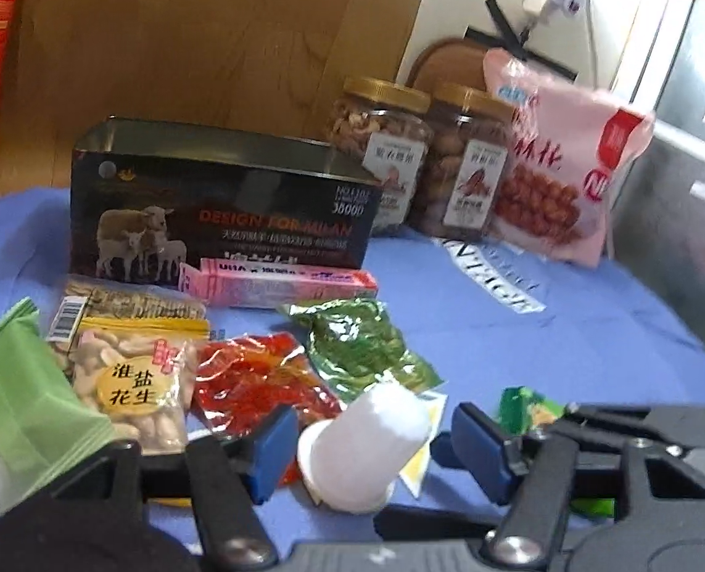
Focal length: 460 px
Any idea how far the spot at pixel 622,157 is from the spot at pixel 597,32? Measure in centimetres. Round it. 26 centimeters
Any idea how far the spot at pixel 642,427 is from the spot at pixel 214,424? Measure in centimetres. Round it. 19 centimeters
Any idea how far the spot at pixel 641,489 is from the spot at pixel 361,150? Measure in centimetres. Round it. 38 centimeters
Tell me: the spot at pixel 641,489 or the spot at pixel 642,427, which is nearer the camera? The spot at pixel 641,489
What's the distance to the spot at pixel 361,150 from the camera position? Measure in centimetres. Round it. 41 centimeters
I'd like the distance from the camera to the spot at pixel 622,157. Measure in centimetres. Round it. 49 centimeters
How far does the camera sit from the spot at pixel 597,32? Measure in centimetres. Round it. 56 centimeters
